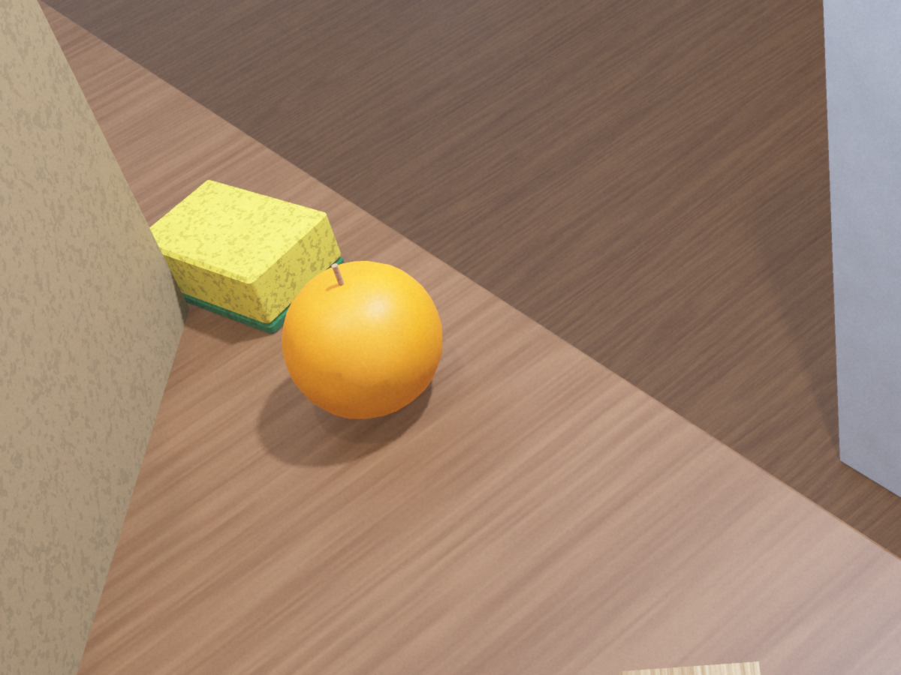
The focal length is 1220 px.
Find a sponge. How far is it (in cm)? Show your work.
Pixel: (244, 252)
Endpoints: (221, 315), (265, 196)
Apparent size = sqrt((265 - 221)^2 + (315 - 196)^2) = 127 px
Physical size: about 6.6 cm
Distance = focal length * physical size / apparent size = 1220 * 6.6 / 127 = 63.4 cm
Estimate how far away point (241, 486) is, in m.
0.530
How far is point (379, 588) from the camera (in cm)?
47.1
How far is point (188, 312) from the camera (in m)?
0.633
